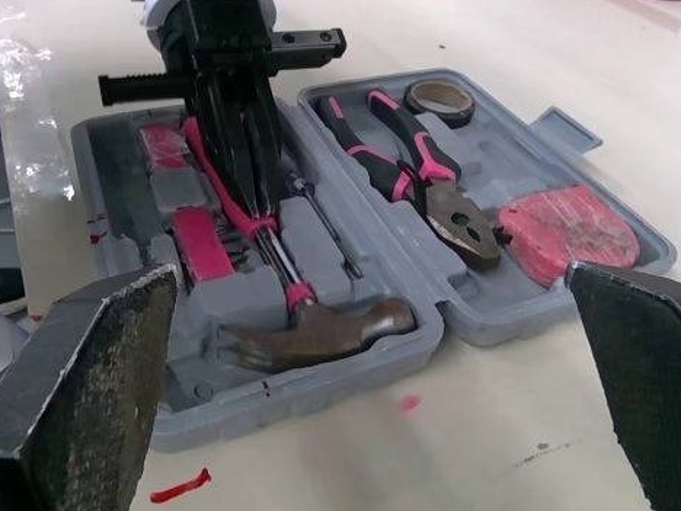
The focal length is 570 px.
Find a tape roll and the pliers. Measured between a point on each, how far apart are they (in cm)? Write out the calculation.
Tape roll: pixel (440, 98), depth ≈ 35.0 cm
Pliers: pixel (424, 182), depth ≈ 28.2 cm
Gap across the image ≈ 6.4 cm
Depth gap = 35.0 − 28.2 = 6.8 cm
Distance = √(gap across the image² + depth gap²) = √(6.4² + 6.8²) = 9.3 cm
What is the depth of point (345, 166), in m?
0.290
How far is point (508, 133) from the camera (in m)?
0.331
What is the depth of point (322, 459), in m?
0.194
